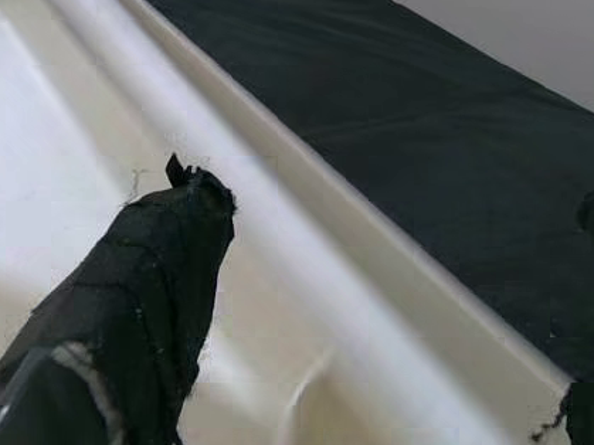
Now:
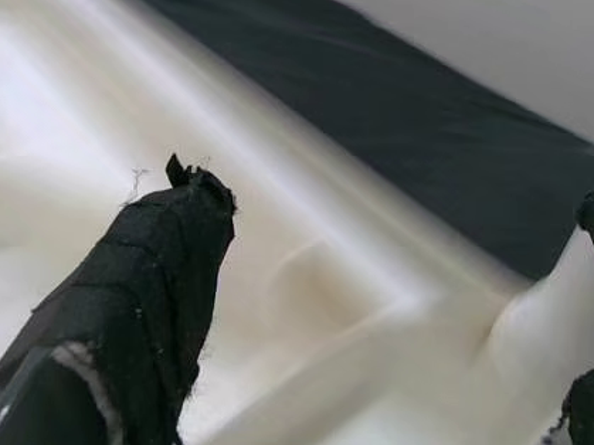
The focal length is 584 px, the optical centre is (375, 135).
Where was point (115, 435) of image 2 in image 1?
on the gripper
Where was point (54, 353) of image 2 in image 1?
on the gripper
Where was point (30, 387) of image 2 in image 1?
on the gripper
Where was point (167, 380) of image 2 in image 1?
on the gripper
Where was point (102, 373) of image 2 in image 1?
on the gripper
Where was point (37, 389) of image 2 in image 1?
on the gripper
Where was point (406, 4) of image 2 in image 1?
out of view
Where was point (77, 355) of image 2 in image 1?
on the gripper
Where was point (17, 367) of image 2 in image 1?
on the gripper
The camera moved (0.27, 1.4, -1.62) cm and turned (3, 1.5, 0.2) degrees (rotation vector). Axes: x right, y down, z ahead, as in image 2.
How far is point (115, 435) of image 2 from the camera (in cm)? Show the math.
Same point in image 1: it moves with the camera, so can't triangulate
Estimated depth ≈ 6.2 cm
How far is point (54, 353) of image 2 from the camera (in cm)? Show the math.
Same point in image 1: it moves with the camera, so can't triangulate
Estimated depth ≈ 5.9 cm
